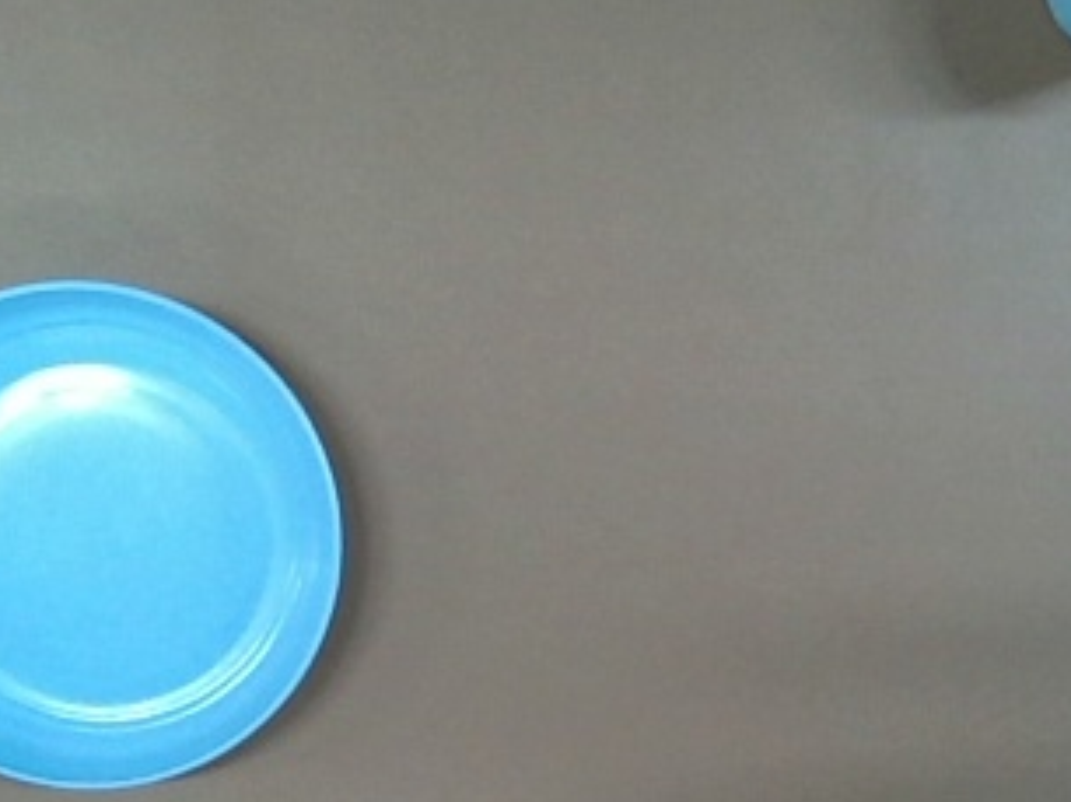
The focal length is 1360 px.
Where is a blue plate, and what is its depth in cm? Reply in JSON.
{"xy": [89, 530], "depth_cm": 53.9}
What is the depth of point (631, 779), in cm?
57.1
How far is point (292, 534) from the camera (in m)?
0.54
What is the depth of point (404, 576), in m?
0.55
